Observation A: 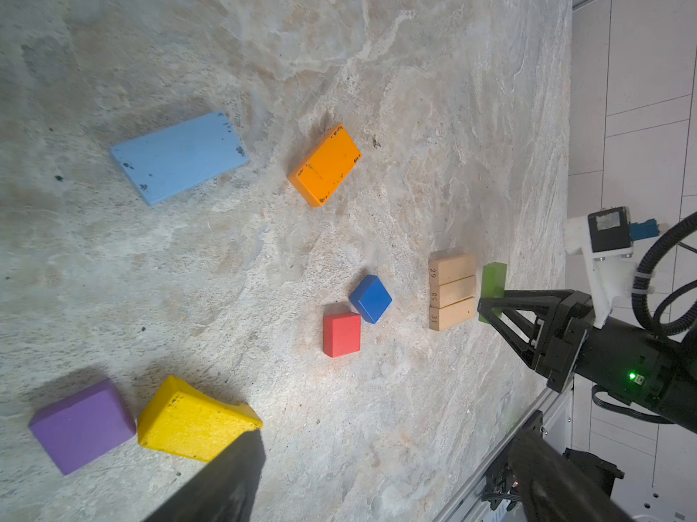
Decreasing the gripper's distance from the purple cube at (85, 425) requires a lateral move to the left.
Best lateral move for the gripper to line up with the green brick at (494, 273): right.
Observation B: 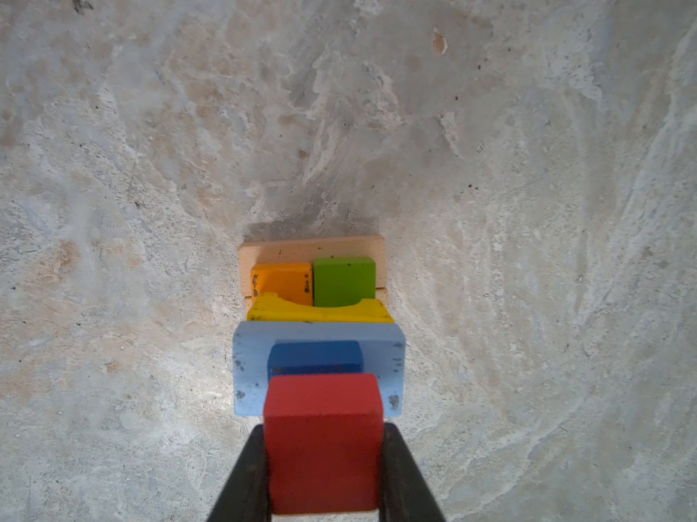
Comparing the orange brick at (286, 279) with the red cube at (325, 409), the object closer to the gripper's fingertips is the red cube.
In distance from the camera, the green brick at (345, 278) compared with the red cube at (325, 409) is farther.
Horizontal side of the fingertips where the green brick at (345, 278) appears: right
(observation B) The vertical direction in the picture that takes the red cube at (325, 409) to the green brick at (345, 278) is up.
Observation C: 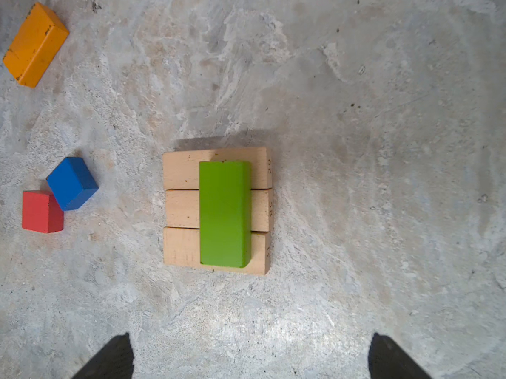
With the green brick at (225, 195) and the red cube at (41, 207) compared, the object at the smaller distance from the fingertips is the green brick.
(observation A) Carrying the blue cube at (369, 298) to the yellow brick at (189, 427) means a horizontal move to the left in the frame.
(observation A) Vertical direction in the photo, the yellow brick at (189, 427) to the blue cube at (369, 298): up.
